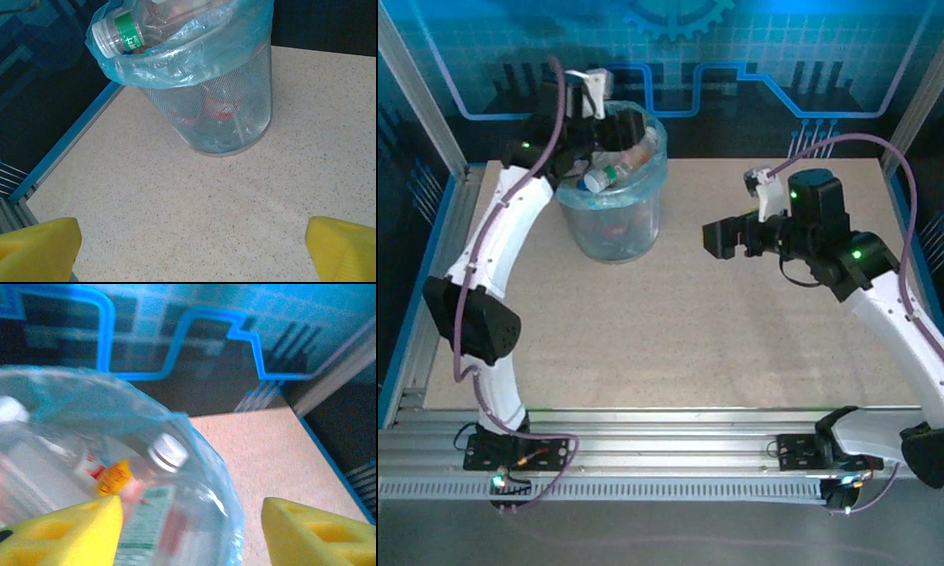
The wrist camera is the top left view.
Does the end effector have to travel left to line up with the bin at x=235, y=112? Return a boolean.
False
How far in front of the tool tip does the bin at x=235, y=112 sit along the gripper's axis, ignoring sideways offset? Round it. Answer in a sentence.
In the gripper's forward direction, the gap from the tips to the bin at x=235, y=112 measures 28 cm.
